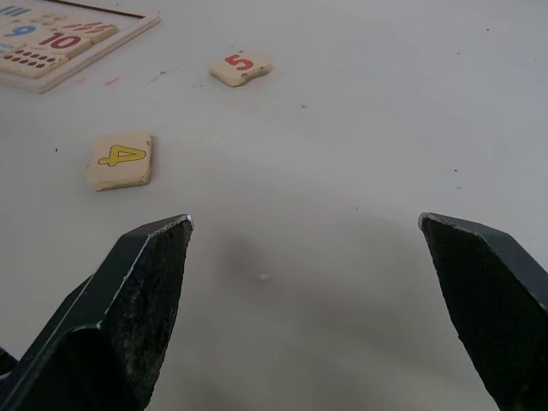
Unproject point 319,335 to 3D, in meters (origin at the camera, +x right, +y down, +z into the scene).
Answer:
(0.014, 0.041, 0.105)

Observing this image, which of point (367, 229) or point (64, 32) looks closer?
point (367, 229)

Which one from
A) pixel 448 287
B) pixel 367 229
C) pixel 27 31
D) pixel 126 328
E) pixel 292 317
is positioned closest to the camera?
pixel 126 328

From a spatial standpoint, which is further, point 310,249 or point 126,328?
point 310,249

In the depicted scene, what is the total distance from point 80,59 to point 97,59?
11mm

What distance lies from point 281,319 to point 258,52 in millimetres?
197

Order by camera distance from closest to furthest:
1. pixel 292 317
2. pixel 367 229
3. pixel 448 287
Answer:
pixel 448 287
pixel 292 317
pixel 367 229

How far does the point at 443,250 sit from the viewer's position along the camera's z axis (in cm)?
8.7

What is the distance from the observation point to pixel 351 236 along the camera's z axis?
13.0 cm

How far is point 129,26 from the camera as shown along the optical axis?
25.8 centimetres

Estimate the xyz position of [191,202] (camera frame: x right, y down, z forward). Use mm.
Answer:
(-35, -1, 144)

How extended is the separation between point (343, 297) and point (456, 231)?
0.04 meters

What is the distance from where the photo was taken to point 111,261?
66 mm

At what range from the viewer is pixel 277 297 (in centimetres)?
11.4

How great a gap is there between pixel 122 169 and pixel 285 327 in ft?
0.32

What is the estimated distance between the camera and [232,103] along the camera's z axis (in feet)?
0.64

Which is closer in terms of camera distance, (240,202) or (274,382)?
(274,382)

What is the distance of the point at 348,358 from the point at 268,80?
173 mm

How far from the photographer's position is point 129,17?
0.900 feet

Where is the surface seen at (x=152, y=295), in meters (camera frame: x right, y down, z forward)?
(-0.026, 0.019, 0.071)

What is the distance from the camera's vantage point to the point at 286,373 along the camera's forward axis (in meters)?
0.10

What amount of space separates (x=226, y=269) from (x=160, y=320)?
4.6cm

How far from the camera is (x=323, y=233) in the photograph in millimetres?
132
